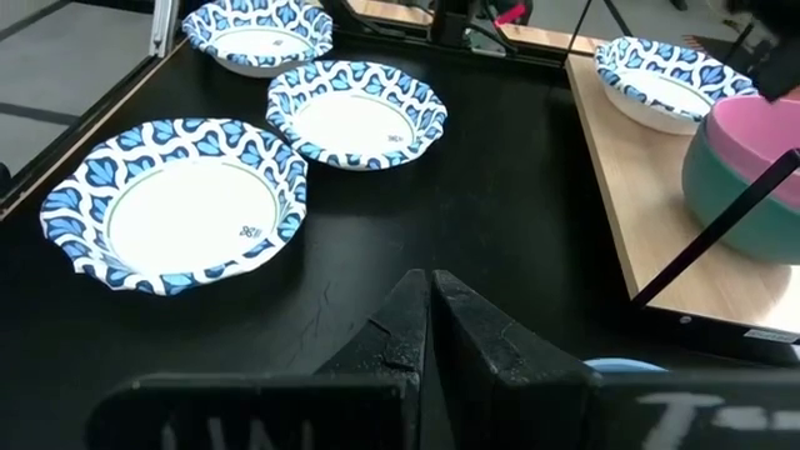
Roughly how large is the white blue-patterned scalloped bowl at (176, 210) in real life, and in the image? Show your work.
Physical span ≈ 17.9 cm
Opposite edges: (41, 206), (305, 206)
Span in pixels = 305 − 41 = 264 px
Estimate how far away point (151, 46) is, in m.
0.524
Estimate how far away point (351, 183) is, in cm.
40.2
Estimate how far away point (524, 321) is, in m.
0.319
